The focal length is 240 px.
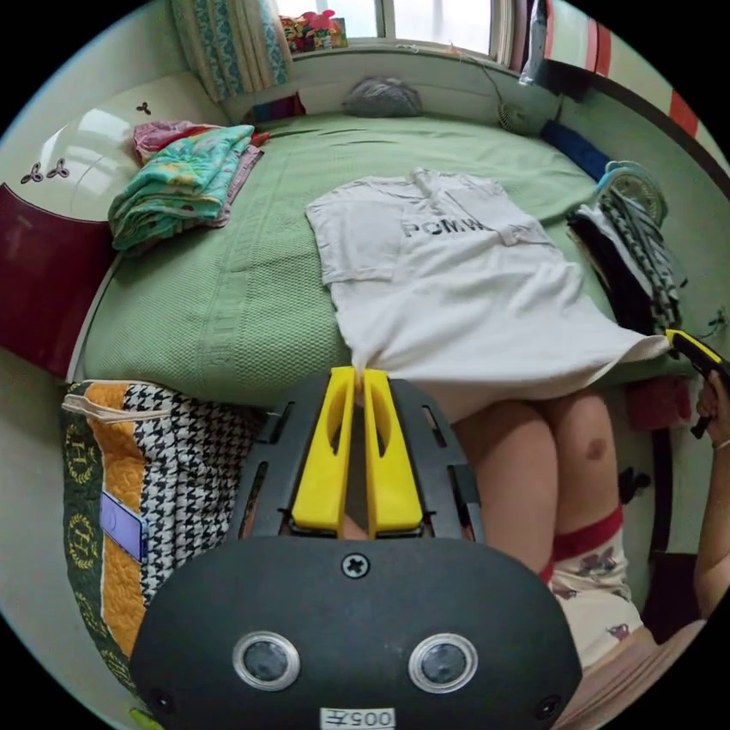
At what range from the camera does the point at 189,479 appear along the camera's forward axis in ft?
1.240

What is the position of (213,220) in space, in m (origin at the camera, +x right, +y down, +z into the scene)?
(-0.428, -0.421, 0.539)

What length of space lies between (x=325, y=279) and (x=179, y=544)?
1.940 ft

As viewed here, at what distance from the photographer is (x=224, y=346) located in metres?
0.396

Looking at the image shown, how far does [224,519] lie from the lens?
1.376ft

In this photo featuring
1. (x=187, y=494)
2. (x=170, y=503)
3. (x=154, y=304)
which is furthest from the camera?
(x=154, y=304)

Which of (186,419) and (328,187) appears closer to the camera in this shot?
(186,419)

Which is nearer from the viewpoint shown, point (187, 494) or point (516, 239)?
point (187, 494)

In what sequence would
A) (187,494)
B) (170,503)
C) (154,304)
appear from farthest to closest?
(154,304)
(187,494)
(170,503)

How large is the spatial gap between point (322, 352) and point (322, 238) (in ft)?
0.856

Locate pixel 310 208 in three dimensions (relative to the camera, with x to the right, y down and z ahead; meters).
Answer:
(-0.134, -0.398, 0.534)

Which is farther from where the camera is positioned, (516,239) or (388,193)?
(388,193)

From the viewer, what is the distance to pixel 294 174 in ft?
2.118

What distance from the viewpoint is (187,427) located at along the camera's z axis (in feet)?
1.312

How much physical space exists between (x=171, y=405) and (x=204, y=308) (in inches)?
8.27

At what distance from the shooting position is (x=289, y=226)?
514 mm

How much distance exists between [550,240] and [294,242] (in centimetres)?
62.2

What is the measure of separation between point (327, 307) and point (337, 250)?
13.6 cm

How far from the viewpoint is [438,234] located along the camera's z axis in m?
0.475

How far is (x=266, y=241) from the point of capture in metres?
0.493

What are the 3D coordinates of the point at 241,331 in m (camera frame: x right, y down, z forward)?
(-0.228, -0.065, 0.410)

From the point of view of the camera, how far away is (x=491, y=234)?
0.470 meters

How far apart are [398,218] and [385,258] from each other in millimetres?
135
